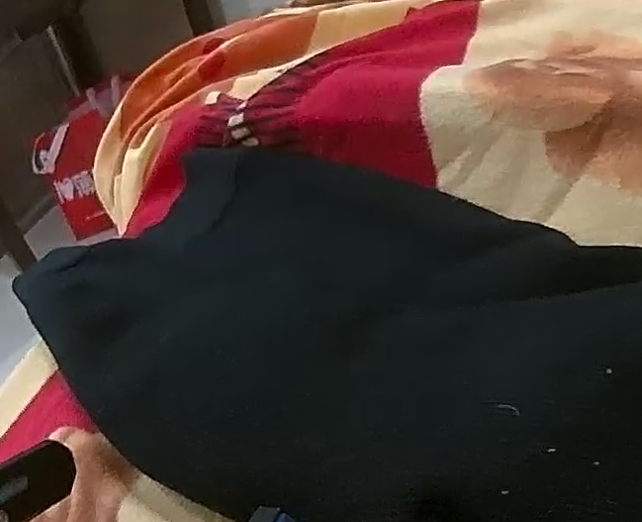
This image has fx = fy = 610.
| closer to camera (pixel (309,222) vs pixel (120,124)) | pixel (309,222) |
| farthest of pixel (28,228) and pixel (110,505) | pixel (28,228) |
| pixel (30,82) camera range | 2.078 m |
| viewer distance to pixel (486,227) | 0.251 m |
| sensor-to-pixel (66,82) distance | 2.210 m |
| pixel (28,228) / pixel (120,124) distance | 1.689 m |
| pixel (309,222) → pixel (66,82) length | 2.269 m |
